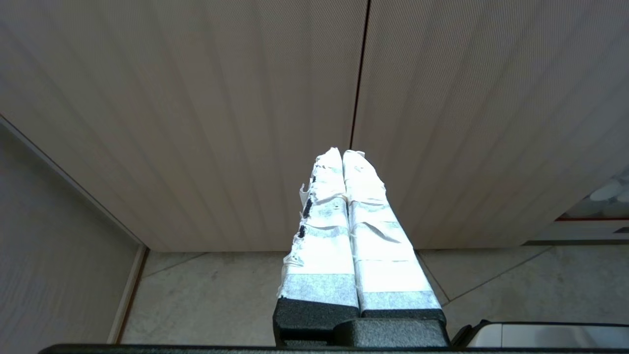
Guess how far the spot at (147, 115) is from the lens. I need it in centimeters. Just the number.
37.0
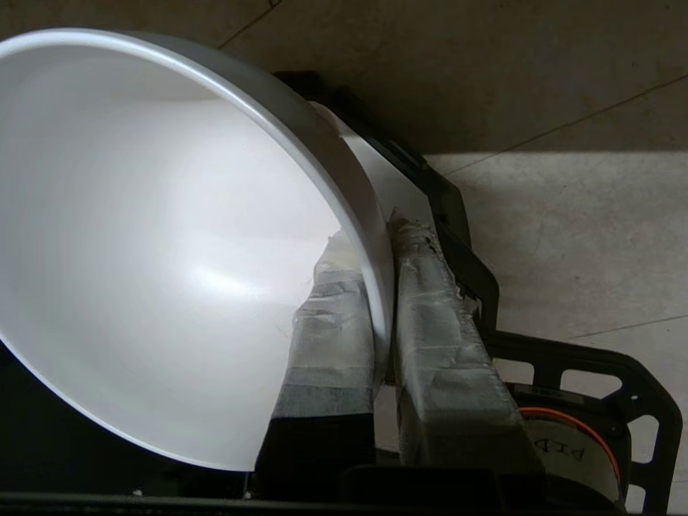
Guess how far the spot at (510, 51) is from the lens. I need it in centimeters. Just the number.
59.7
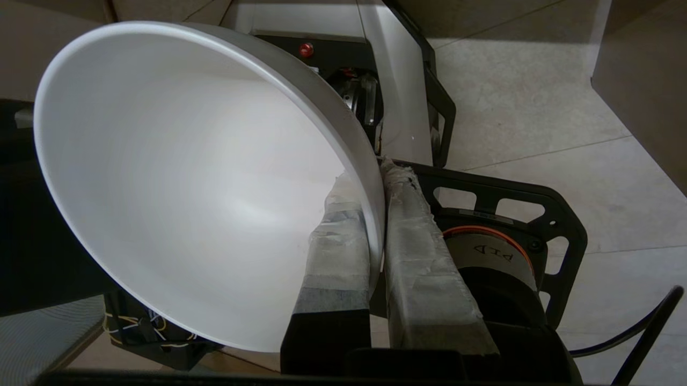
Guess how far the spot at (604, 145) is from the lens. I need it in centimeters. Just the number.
82.0
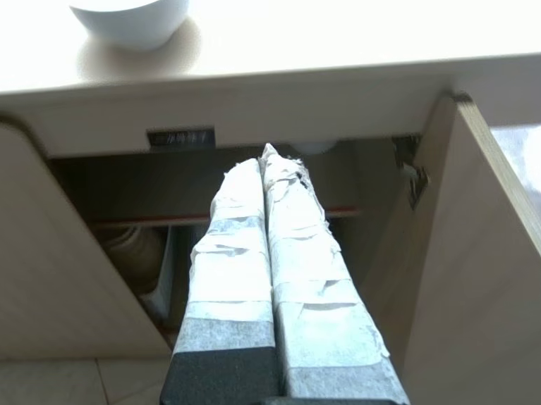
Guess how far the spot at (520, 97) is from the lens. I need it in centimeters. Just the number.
42.1
